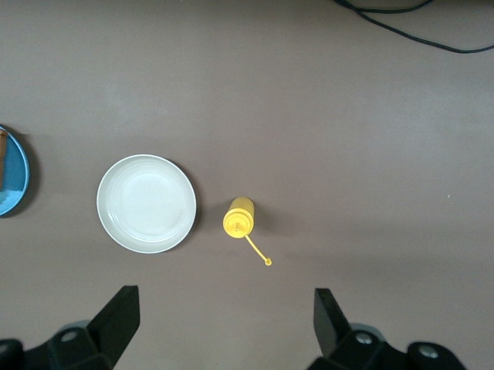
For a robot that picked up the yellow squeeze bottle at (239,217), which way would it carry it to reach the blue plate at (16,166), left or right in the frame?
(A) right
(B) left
B
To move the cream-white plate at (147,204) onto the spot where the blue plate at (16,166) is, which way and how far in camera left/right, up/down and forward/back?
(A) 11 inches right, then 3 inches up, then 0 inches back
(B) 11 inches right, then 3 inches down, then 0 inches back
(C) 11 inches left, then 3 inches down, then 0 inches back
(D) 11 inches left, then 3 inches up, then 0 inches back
D
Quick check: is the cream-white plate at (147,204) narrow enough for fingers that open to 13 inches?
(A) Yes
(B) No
A
